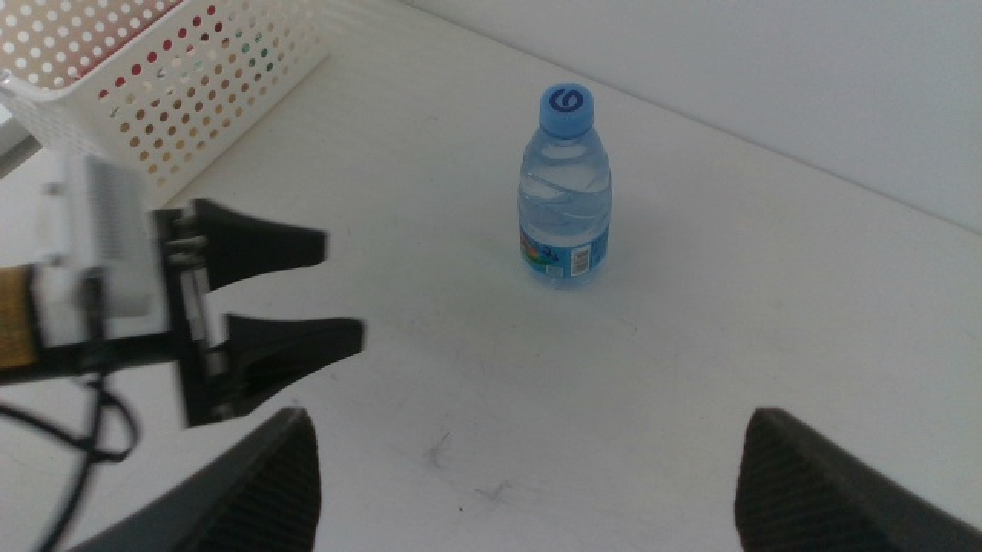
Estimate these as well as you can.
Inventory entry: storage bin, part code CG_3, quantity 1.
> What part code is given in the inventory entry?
CG_3
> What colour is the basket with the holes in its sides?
The basket is white or cream.
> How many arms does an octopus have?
An octopus has eight arms.
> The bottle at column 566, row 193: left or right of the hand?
right
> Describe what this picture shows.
A small plastic water bottle stands on a pale surface, with a perforated basket in the upper left corner, a black gripper reaching in from the left, and two dark blurry shapes along the bottom edge.
